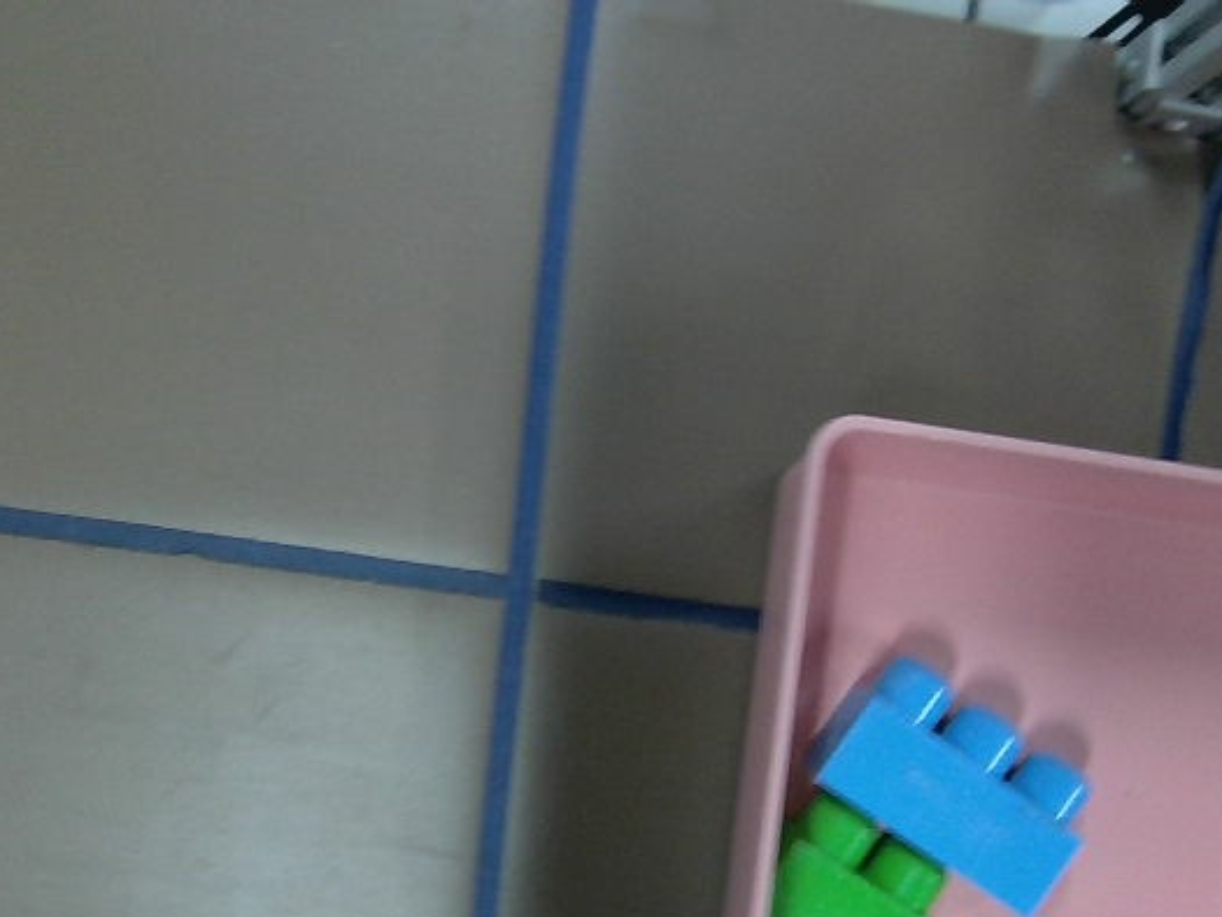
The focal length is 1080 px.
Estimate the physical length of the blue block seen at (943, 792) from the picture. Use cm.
10 centimetres.

